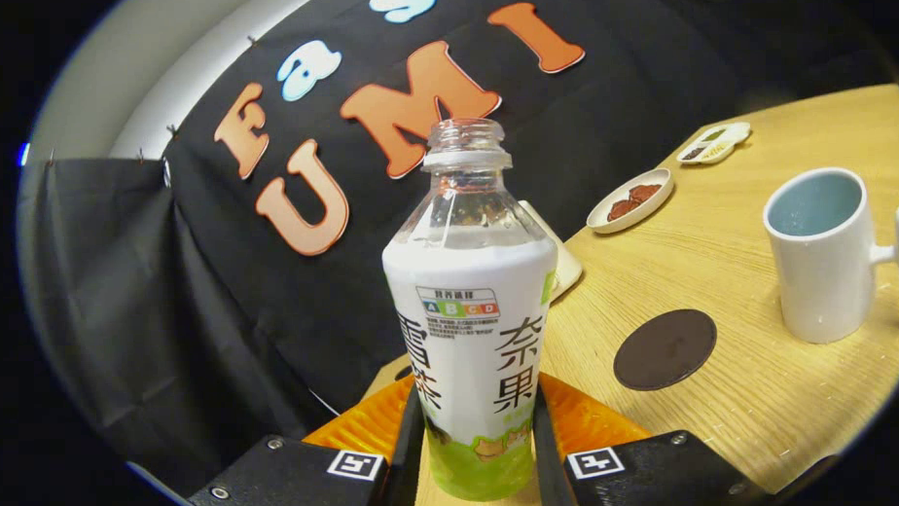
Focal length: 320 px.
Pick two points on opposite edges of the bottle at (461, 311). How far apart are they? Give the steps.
Real size ≈ 4.8 cm
Endpoints: (401, 326), (551, 291)
Size in pixels = √((551 - 401)² + (326 - 291)²) = 154 px
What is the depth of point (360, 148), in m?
0.713
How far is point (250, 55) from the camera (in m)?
0.723
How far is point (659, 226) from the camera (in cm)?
42.1
